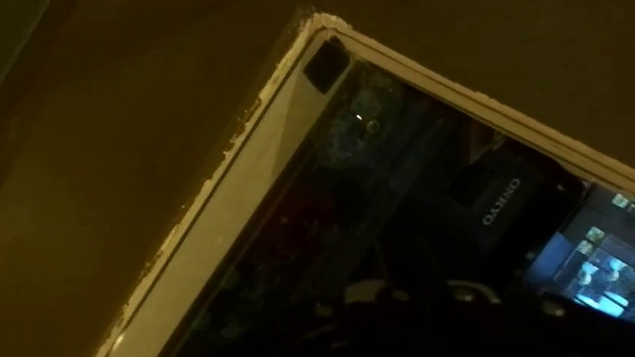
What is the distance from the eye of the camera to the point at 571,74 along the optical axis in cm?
26.4

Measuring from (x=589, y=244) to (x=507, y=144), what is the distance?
0.071 meters

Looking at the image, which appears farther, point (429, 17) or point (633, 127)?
point (429, 17)

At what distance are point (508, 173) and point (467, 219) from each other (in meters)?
0.035

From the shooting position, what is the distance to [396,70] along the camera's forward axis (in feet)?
1.076

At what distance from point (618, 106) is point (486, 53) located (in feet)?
0.227

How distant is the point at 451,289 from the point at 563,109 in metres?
0.164

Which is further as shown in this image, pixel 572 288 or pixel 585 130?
pixel 572 288

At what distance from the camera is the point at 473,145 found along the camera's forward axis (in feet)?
1.096

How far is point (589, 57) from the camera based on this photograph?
0.263 m

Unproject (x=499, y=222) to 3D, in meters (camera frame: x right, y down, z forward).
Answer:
(0.105, 0.026, 0.318)

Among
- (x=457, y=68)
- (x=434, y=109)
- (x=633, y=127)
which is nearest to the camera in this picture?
(x=633, y=127)

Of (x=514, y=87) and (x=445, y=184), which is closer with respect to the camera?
(x=514, y=87)

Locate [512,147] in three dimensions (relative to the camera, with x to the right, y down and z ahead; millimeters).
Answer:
(114, -18, 325)

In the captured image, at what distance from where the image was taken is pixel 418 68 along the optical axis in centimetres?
31.0

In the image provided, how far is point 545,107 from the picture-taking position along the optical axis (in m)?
0.265

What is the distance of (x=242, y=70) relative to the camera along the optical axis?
0.370 metres

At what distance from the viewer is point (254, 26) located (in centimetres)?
37.5

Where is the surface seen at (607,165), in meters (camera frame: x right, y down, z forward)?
(0.131, -0.006, 0.251)

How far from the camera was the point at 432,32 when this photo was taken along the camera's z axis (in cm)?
30.8

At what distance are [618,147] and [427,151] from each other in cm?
12.3

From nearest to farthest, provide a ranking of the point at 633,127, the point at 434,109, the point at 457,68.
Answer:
the point at 633,127 < the point at 457,68 < the point at 434,109
